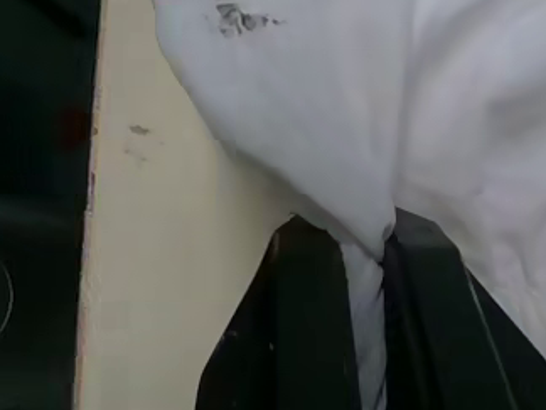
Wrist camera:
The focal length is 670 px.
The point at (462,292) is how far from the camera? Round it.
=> 7 centimetres
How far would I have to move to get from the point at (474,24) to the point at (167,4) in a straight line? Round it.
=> 5 centimetres
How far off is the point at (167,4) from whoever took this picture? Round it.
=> 8 centimetres
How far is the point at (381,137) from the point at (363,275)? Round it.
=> 2 centimetres
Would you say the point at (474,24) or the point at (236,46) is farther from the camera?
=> the point at (474,24)
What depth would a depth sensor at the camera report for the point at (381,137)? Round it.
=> 8 centimetres
